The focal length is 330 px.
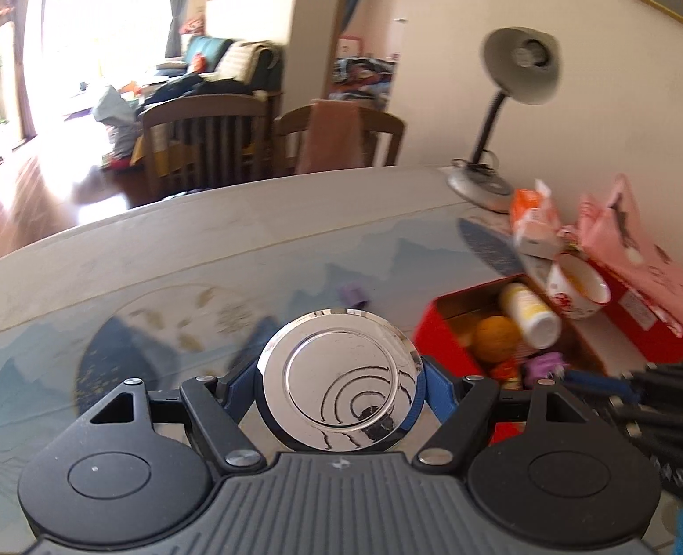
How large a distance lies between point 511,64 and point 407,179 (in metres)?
0.331

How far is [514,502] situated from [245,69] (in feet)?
6.928

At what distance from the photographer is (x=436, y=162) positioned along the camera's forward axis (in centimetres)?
102.1

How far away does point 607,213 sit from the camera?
1.222ft

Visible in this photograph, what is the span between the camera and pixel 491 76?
43.9 centimetres

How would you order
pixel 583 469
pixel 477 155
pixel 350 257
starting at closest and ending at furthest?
pixel 583 469 < pixel 350 257 < pixel 477 155

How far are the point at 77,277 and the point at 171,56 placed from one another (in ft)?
14.680

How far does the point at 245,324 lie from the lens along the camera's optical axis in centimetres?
34.2

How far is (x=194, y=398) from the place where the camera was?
82mm

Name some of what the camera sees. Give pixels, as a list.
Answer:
- pink bag [625, 234]

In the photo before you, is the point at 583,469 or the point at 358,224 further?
the point at 358,224

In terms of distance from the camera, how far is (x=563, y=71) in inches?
21.80

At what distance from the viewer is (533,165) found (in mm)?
734

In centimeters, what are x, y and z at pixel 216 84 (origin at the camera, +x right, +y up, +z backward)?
(-68.3, 105.8, -148.5)

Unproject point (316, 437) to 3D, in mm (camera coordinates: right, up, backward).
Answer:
(-9, -58, -110)

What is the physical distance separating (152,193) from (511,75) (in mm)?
1142

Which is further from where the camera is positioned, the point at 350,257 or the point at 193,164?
the point at 193,164

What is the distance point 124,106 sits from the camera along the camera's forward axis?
1.662m
